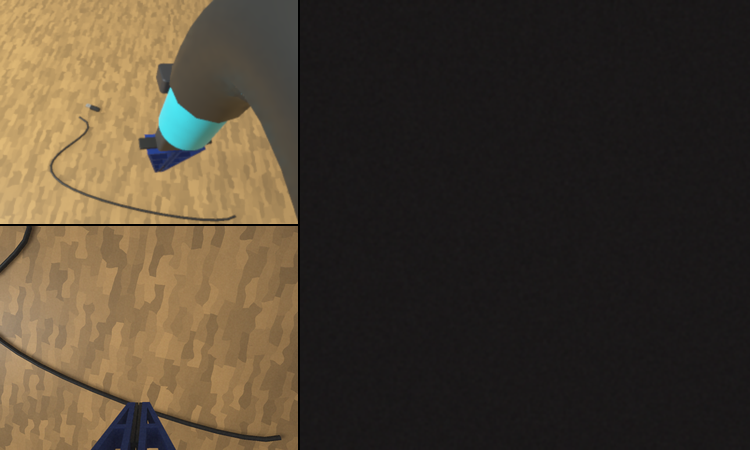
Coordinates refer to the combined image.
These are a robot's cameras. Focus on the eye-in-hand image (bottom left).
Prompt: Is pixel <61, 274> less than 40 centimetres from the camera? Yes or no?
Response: Yes

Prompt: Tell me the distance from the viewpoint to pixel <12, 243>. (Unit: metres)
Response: 0.223 metres

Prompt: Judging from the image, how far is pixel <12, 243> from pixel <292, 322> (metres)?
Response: 0.305 metres

